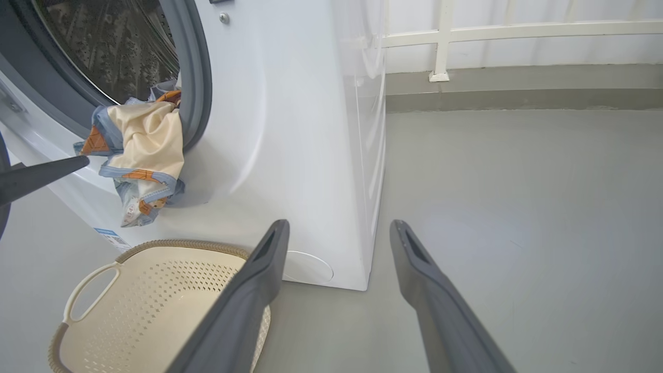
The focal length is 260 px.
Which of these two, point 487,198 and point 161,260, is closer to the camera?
point 161,260

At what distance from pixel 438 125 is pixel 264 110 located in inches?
29.98

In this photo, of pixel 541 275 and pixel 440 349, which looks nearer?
pixel 440 349

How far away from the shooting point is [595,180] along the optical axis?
0.580 m

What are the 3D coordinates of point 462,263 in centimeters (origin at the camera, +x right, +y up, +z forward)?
(25.2, -15.0, 48.5)

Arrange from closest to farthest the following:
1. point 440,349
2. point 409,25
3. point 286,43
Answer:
point 440,349 → point 286,43 → point 409,25

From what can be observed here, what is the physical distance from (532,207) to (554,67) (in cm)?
71.8

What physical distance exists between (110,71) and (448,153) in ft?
2.738

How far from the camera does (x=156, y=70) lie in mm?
579

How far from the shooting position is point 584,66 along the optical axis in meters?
0.885

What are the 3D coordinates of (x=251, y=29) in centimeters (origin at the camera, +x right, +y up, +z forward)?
(-6.7, 13.0, 20.9)

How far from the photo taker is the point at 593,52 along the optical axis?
870 mm

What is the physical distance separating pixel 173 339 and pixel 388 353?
0.383 m

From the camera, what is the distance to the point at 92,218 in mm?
483

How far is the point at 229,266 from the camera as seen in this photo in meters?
0.449

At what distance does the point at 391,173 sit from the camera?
27.94 inches

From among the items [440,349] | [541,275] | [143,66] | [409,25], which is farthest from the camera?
[409,25]

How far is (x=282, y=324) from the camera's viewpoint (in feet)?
1.471

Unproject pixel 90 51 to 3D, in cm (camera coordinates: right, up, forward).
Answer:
(-45.7, 25.7, 45.6)

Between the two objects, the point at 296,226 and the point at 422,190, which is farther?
the point at 422,190

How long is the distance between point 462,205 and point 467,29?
2.106 ft

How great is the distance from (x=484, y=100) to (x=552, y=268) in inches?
23.98

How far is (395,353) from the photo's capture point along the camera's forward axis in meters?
0.388
